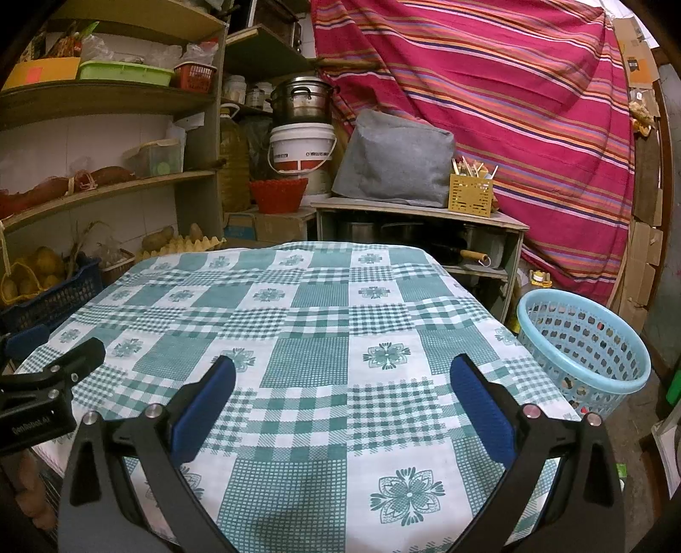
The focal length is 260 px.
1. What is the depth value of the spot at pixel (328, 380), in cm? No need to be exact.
23 centimeters
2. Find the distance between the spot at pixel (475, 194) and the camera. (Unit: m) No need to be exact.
0.77 meters
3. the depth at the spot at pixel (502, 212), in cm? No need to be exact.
103 centimeters
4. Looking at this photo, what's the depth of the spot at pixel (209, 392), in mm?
79 millimeters
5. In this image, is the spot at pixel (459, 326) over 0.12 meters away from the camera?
yes
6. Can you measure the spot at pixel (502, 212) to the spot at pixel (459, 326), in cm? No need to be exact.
101 centimeters
